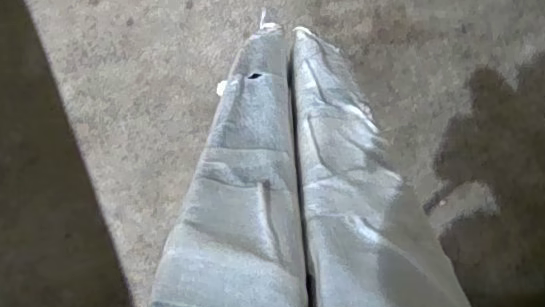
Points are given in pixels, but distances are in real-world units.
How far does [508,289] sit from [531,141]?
0.430 ft

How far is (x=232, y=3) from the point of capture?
548mm

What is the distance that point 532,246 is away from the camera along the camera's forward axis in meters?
0.589

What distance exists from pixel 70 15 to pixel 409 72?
298 mm

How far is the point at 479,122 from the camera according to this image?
0.570m

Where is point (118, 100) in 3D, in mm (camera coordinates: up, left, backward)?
(47, 136, -559)

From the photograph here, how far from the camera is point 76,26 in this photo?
0.548 m

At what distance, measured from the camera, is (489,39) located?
0.558m

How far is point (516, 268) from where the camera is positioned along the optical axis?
59.2 cm

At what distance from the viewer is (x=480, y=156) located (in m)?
0.575

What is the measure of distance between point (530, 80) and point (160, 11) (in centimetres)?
32.3

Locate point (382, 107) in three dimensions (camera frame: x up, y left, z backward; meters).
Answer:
(0.041, -0.093, -0.565)

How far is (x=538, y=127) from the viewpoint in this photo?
0.572 m

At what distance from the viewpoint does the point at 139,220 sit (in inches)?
22.71

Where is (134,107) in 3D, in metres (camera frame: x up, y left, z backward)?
(0.041, 0.122, -0.561)

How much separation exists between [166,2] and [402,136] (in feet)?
0.769
